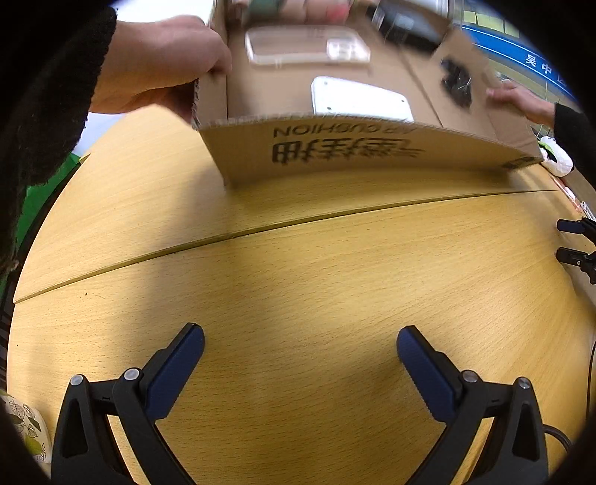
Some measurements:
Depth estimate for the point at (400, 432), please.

It's about 7.9 centimeters away.

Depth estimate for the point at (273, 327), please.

It's about 11.4 centimeters away.

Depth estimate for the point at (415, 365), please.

It's about 8.3 centimeters away.

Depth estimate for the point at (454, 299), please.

It's about 12.1 centimeters away.

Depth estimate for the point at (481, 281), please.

It's about 12.8 centimeters away.

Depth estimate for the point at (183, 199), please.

It's about 14.9 centimeters away.

